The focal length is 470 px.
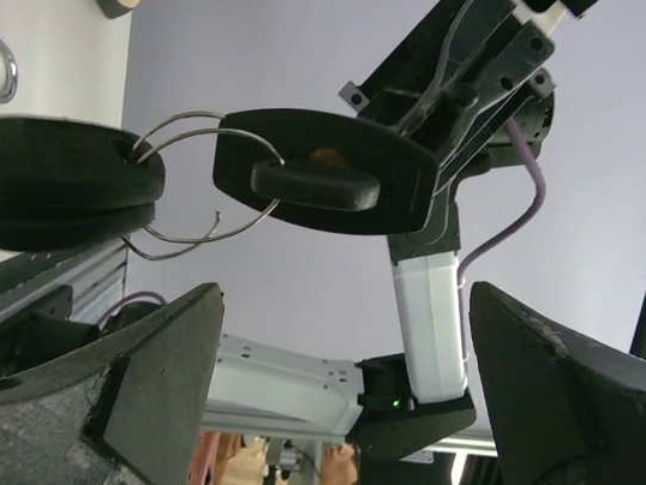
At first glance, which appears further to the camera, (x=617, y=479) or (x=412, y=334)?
(x=412, y=334)

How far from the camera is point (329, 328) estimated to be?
80.9 cm

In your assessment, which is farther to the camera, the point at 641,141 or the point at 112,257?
the point at 641,141

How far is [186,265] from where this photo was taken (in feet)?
2.530

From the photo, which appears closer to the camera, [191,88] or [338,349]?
[191,88]

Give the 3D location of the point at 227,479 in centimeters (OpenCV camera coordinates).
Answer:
(-28.6, 71.2, 143.2)

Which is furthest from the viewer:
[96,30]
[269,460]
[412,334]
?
[269,460]

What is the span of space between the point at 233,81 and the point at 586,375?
0.710 meters

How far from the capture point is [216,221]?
756mm

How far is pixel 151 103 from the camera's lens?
27.98 inches

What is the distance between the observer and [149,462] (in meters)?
0.099

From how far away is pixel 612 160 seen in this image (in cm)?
76.8

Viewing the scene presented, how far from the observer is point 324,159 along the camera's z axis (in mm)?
110

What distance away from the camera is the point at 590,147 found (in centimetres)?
76.0

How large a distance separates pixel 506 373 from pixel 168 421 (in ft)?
0.260

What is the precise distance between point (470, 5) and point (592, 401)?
0.688 feet

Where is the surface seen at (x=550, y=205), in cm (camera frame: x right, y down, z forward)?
(39.1, -6.3, 78.0)

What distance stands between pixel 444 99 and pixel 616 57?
73.6cm

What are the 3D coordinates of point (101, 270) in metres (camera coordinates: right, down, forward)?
(-0.305, 0.039, 0.663)

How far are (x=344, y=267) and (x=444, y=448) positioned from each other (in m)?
0.405

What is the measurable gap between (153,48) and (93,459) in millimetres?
726

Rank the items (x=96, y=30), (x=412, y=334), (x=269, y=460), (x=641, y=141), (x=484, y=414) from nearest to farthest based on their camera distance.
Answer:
1. (x=412, y=334)
2. (x=96, y=30)
3. (x=641, y=141)
4. (x=484, y=414)
5. (x=269, y=460)

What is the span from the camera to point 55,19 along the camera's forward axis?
1.429 feet
